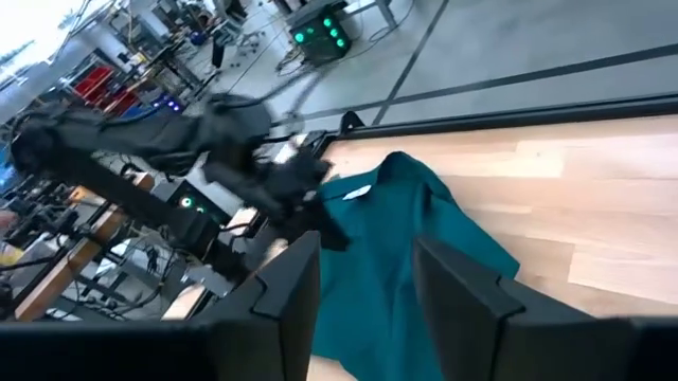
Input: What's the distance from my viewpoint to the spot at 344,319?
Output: 1.6 feet.
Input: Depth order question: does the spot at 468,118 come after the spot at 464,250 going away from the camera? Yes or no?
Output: Yes.
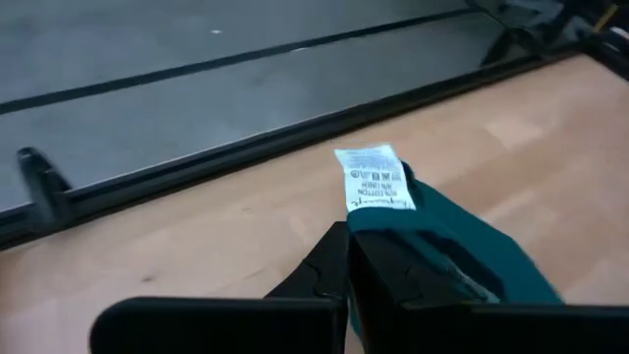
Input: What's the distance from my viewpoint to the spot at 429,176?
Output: 1.1 feet.
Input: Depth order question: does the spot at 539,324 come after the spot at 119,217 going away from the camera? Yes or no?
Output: No.
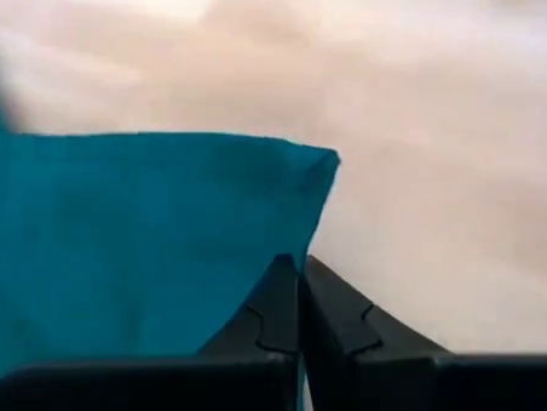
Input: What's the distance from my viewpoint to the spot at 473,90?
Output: 0.8 feet.
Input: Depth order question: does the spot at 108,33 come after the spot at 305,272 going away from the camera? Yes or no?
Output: Yes.
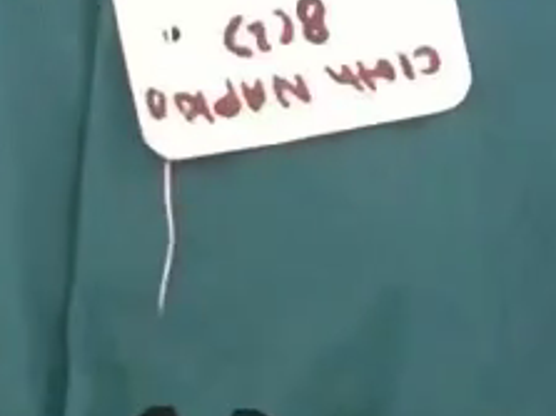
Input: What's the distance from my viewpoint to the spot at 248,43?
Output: 0.4 feet.
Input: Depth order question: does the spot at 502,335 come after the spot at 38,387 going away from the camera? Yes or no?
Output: Yes.
